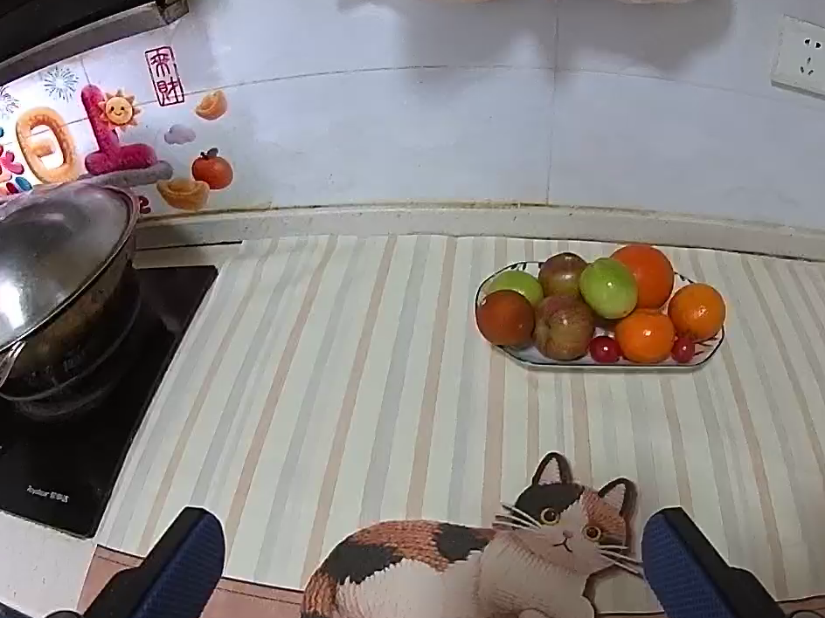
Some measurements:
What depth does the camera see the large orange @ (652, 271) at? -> Around 52.1cm
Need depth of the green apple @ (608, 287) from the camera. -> Around 49.1cm
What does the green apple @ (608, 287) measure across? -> Around 6.1cm
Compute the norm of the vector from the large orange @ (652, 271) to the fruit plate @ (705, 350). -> Around 10.1cm
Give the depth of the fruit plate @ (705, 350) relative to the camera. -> Around 51.1cm
